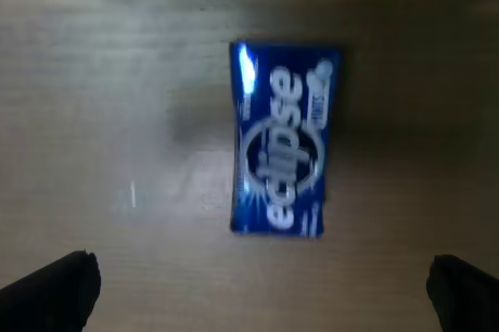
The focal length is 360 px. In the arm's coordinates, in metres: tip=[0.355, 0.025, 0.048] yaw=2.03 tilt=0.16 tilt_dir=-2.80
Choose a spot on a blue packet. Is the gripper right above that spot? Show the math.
Blue packet: at (282, 141)
Spot straight below the gripper: (267, 193)
Error right in the image ≈ 0.005 m
Error up in the image ≈ 0.021 m
Image right, in the arm's axes = (cos(yaw), sin(yaw)) = (cos(2.03), sin(2.03)) = (-0.443, 0.896)
Image up, in the arm's axes = (-sin(yaw), cos(yaw)) = (-0.896, -0.443)
Move = error right · image right + error up · image up = 0.005 · (-0.443, 0.896) + 0.021 · (-0.896, -0.443) = (-0.021, -0.005) m
New position = tip + move = (0.355, 0.025) + (-0.021, -0.005) = (0.334, 0.020) m
Length of the move = √((-0.021)² + (-0.005)²) = 0.022 m
Lined up (within 0.02 m)? 0.022 ≥ 0.02, so no
